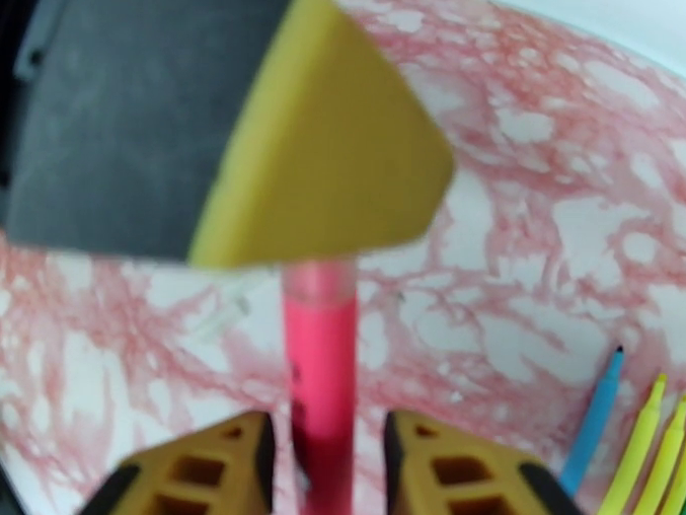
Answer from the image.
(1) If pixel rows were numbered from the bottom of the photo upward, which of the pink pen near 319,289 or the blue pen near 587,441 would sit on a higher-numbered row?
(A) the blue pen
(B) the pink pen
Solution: B
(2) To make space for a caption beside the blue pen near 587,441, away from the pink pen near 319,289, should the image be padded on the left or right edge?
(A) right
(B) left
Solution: A
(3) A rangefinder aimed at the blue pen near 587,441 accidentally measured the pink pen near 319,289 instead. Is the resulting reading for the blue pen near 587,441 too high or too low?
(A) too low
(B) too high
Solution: A
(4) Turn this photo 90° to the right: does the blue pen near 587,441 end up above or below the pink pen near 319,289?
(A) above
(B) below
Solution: B
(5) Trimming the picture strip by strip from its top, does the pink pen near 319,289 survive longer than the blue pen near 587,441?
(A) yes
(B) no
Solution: B
